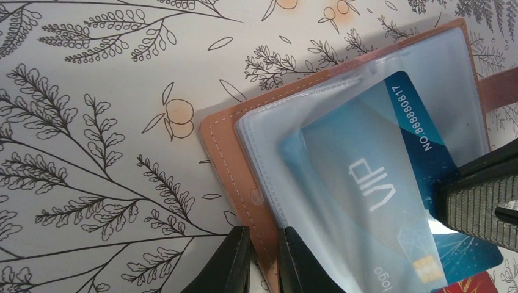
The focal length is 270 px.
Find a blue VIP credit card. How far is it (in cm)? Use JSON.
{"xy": [368, 157], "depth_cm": 9.6}
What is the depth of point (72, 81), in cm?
7.9
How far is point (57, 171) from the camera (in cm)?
7.7
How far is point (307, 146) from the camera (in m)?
0.096
